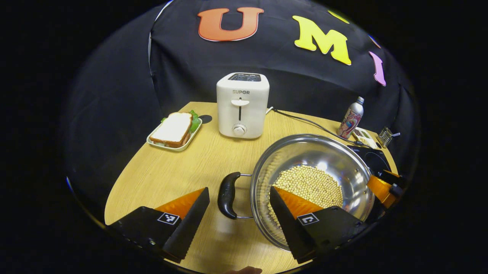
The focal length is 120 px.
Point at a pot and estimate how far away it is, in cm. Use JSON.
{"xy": [310, 149], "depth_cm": 23.7}
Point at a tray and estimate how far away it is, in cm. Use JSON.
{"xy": [151, 143], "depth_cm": 25.9}
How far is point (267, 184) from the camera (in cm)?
20.3
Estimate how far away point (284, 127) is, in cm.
38.2
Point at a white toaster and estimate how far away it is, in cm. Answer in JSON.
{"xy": [243, 88], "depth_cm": 22.9}
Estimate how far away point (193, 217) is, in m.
0.085
